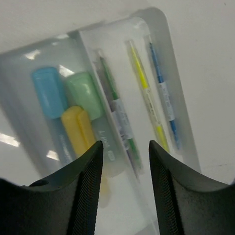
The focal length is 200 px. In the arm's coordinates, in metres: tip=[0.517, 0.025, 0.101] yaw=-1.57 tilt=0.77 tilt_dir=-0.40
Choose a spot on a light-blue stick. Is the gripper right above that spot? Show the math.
Light-blue stick: pixel (49, 98)
Where the gripper would land: (105, 123)
Error right in the picture ≈ -0.053 m
Error up in the picture ≈ 0.029 m
Picture right, in the arm's axes = (cos(yaw), sin(yaw)) = (cos(-1.57), sin(-1.57)) = (0.001, -1.000)
Picture up, in the arm's axes = (-sin(yaw), cos(yaw)) = (1.000, 0.001)
Move = error right × picture right + error up × picture up = -0.053 × (0.001, -1.000) + 0.029 × (1.000, 0.001) = (0.029, 0.053) m
Target = tip + move = (0.517, 0.025) + (0.029, 0.053) = (0.546, 0.078) m
Length of the move = √(0.029² + 0.053²) = 0.060 m
Lined up (within 0.02 m)? 0.060 ≥ 0.02, so no
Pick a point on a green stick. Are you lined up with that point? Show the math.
Green stick: pixel (119, 110)
Where the gripper would land: (105, 123)
Error right in the picture ≈ 0.017 m
Error up in the picture ≈ 0.013 m
Picture right, in the arm's axes = (cos(yaw), sin(yaw)) = (cos(-1.57), sin(-1.57)) = (0.001, -1.000)
Picture up, in the arm's axes = (-sin(yaw), cos(yaw)) = (1.000, 0.001)
Move = error right × picture right + error up × picture up = 0.017 × (0.001, -1.000) + 0.013 × (1.000, 0.001) = (0.013, -0.017) m
Target = tip + move = (0.517, 0.025) + (0.013, -0.017) = (0.530, 0.008) m
Length of the move = √(0.013² + (-0.017)²) = 0.021 m
Lined up (within 0.02 m)? 0.021 ≥ 0.02, so no
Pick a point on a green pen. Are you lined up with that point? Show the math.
Green pen: pixel (118, 120)
Where the gripper would land: (105, 123)
Error right in the picture ≈ 0.016 m
Error up in the picture ≈ 0.001 m
Picture right, in the arm's axes = (cos(yaw), sin(yaw)) = (cos(-1.57), sin(-1.57)) = (0.001, -1.000)
Picture up, in the arm's axes = (-sin(yaw), cos(yaw)) = (1.000, 0.001)
Move = error right × picture right + error up × picture up = 0.016 × (0.001, -1.000) + 0.001 × (1.000, 0.001) = (0.001, -0.016) m
Target = tip + move = (0.517, 0.025) + (0.001, -0.016) = (0.518, 0.009) m
Length of the move = √(0.001² + (-0.016)²) = 0.016 m
Lined up (within 0.02 m)? 0.016 < 0.02, so yes
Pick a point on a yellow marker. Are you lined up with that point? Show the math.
Yellow marker: pixel (76, 130)
Where the gripper would land: (105, 123)
Error right in the picture ≈ -0.032 m
Error up in the picture ≈ 0.000 m
Picture right, in the arm's axes = (cos(yaw), sin(yaw)) = (cos(-1.57), sin(-1.57)) = (0.001, -1.000)
Picture up, in the arm's axes = (-sin(yaw), cos(yaw)) = (1.000, 0.001)
Move = error right × picture right + error up × picture up = -0.032 × (0.001, -1.000) + 0.000 × (1.000, 0.001) = (0.000, 0.032) m
Target = tip + move = (0.517, 0.025) + (0.000, 0.032) = (0.517, 0.057) m
Length of the move = √(0.000² + 0.032²) = 0.032 m
Lined up (within 0.02 m)? 0.032 ≥ 0.02, so no
